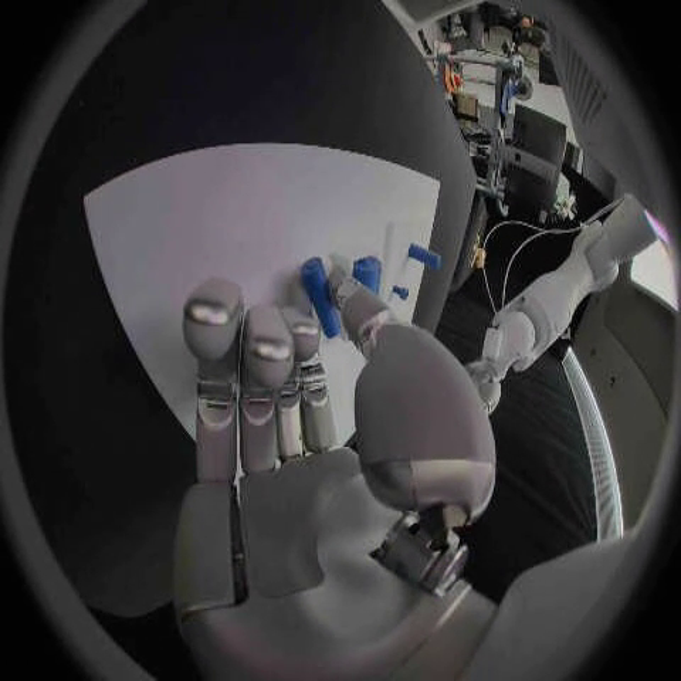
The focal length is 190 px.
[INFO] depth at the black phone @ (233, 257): not in view
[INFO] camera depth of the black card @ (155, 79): no black card visible
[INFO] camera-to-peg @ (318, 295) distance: 5.5 inches
